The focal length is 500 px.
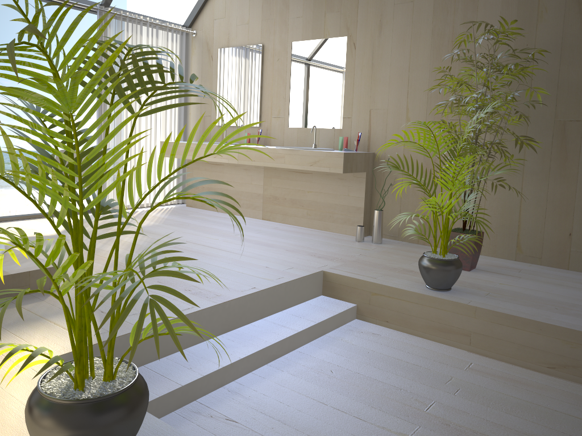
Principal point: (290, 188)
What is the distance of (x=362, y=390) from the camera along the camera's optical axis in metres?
2.31

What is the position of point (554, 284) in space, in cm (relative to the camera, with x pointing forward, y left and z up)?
(327, -171, -63)

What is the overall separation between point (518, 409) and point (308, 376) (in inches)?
37.1

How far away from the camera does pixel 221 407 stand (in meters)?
2.11

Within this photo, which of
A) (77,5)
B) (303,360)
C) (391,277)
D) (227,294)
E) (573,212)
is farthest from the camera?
(77,5)

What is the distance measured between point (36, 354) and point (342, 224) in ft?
12.2

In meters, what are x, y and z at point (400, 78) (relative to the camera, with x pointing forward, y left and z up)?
(4.41, -0.96, 0.96)

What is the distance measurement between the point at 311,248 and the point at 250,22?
108 inches

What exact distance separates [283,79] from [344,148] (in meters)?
1.16

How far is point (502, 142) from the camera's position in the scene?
11.6 feet

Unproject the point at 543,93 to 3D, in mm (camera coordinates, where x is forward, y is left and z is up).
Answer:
(3727, -1867, 701)

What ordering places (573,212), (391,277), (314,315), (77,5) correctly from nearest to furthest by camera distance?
(314,315) → (391,277) → (573,212) → (77,5)

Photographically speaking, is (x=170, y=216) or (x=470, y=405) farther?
(x=170, y=216)

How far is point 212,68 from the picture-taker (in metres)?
5.83

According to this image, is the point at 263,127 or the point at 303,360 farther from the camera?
the point at 263,127

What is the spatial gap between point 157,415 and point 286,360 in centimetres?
77

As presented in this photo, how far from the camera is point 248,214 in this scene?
5422 millimetres

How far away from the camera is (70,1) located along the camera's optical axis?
4.75 m

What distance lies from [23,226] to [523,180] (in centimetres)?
419

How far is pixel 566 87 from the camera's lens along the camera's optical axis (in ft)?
11.9

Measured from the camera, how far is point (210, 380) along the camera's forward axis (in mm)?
2220

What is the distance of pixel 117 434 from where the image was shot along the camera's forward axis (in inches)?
48.1

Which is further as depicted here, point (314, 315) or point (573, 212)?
point (573, 212)
